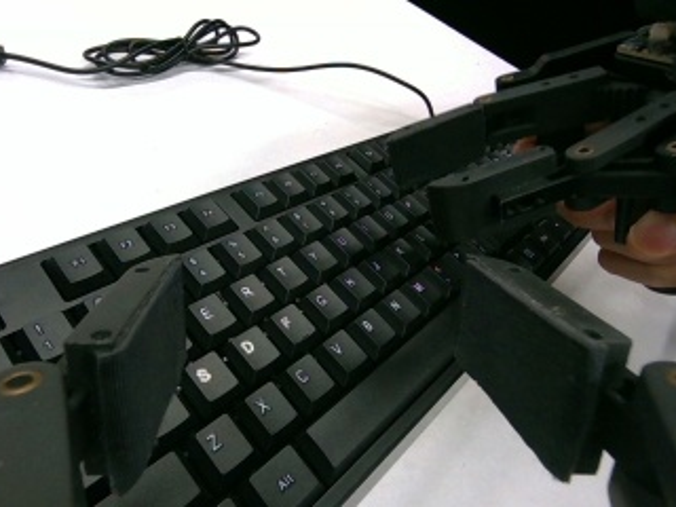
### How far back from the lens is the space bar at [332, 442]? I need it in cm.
14.6 cm.

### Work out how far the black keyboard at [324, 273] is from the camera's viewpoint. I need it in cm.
About 19.3 cm.

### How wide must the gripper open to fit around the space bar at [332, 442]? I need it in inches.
About 0.6 in, judging by the image.

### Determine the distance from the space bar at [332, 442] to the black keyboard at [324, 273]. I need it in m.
approx 0.070 m

